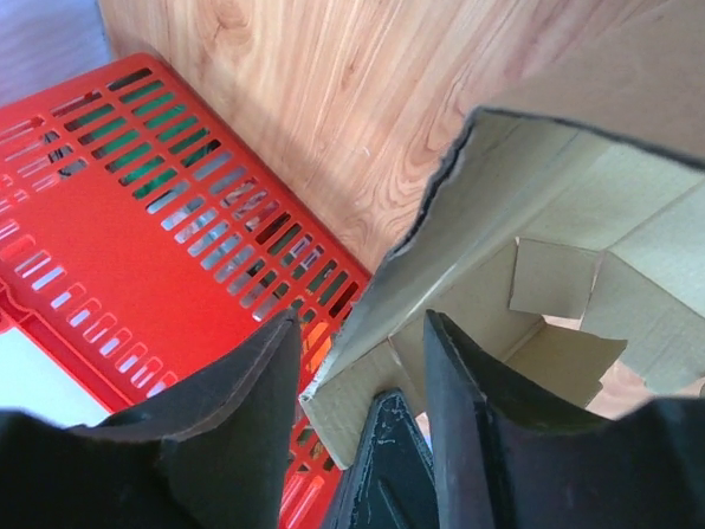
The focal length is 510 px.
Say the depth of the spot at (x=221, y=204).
17.4 in
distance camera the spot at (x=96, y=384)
13.8 in
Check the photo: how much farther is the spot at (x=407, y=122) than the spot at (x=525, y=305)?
1.7 in
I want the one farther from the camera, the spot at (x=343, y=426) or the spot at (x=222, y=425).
the spot at (x=343, y=426)
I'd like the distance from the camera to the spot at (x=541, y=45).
8.7 in
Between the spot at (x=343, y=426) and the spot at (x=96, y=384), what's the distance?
8.9 in
